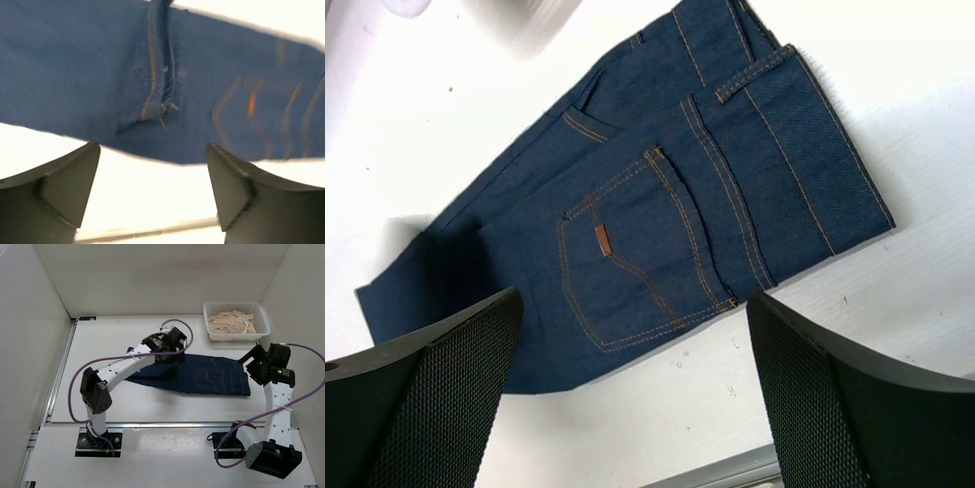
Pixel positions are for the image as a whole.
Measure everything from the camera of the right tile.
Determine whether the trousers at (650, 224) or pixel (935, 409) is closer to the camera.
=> Pixel (935, 409)
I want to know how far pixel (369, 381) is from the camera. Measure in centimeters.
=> 6.8 centimeters
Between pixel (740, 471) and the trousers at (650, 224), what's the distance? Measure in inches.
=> 9.9 inches
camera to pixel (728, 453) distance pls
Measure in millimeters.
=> 376 millimeters
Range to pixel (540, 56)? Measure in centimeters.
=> 36.8 centimeters
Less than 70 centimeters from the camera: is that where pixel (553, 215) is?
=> Yes
